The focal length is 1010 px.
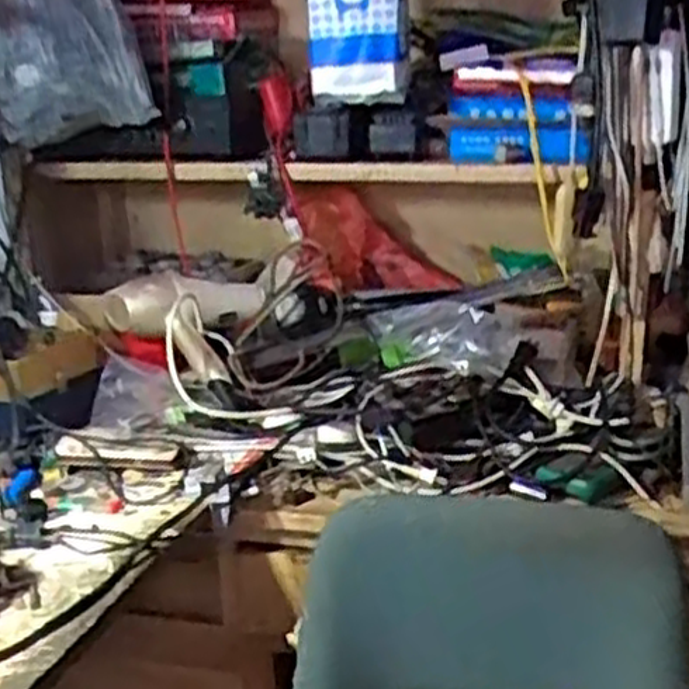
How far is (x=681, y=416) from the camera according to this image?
1.12 metres

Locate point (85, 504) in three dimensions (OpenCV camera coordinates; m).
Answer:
(-0.298, 0.184, 1.162)

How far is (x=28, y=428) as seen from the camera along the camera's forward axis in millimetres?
1343

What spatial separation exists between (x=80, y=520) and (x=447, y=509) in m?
0.40

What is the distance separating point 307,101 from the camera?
62.20 inches

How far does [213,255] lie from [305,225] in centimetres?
51.2

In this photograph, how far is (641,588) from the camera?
101.7 centimetres

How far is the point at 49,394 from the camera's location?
1.42 m

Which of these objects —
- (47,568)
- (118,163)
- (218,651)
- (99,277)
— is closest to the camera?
(47,568)

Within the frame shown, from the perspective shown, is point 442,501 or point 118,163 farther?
point 118,163

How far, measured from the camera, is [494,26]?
1643 millimetres

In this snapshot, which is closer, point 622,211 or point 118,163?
point 622,211

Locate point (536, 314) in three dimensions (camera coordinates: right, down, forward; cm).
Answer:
(27.4, -4.3, 143.2)

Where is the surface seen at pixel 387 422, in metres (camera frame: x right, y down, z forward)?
(0.054, 0.098, 1.255)

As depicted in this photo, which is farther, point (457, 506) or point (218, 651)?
point (218, 651)

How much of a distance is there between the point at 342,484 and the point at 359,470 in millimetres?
29

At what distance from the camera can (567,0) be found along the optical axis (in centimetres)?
120.0

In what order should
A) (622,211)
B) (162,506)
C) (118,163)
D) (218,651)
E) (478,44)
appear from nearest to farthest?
(162,506) < (622,211) < (218,651) < (478,44) < (118,163)

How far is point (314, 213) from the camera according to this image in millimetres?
1578

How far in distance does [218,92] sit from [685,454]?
3.126ft

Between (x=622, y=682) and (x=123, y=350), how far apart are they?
0.84 metres

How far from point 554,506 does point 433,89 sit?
690 mm

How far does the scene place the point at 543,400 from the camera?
1304mm
